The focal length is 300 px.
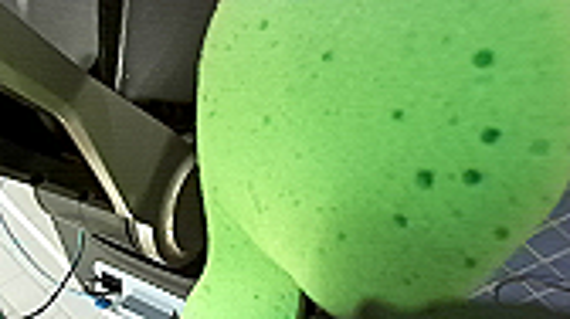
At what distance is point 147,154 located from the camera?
0.757 ft

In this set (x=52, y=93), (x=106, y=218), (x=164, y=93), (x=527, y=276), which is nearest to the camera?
(x=52, y=93)

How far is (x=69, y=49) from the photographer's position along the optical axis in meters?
0.364

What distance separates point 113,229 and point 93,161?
0.088m

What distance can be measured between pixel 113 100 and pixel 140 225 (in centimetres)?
10.1

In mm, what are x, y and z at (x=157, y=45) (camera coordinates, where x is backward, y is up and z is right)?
(-347, 137, -140)

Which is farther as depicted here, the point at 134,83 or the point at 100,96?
the point at 134,83

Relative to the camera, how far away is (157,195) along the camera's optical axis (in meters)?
0.237

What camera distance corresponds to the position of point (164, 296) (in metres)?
0.379

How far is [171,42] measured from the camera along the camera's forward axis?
13.36 inches

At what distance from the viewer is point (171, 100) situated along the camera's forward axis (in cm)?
35.4

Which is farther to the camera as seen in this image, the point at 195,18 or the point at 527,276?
the point at 527,276

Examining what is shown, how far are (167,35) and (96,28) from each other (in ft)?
0.272

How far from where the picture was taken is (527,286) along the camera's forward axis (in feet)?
1.704

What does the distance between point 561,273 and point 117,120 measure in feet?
2.269

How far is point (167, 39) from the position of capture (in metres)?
0.341

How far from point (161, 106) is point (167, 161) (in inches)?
5.71

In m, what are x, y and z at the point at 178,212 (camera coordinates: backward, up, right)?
(-0.254, -0.043, -0.085)

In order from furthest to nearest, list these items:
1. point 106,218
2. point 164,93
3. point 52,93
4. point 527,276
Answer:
point 527,276 → point 164,93 → point 106,218 → point 52,93

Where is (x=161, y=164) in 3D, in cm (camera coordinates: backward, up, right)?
(-24.0, -0.2, -9.4)

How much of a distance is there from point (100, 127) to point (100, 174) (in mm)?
33

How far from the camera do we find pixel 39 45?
0.161 meters

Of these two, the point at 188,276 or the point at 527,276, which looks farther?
the point at 527,276
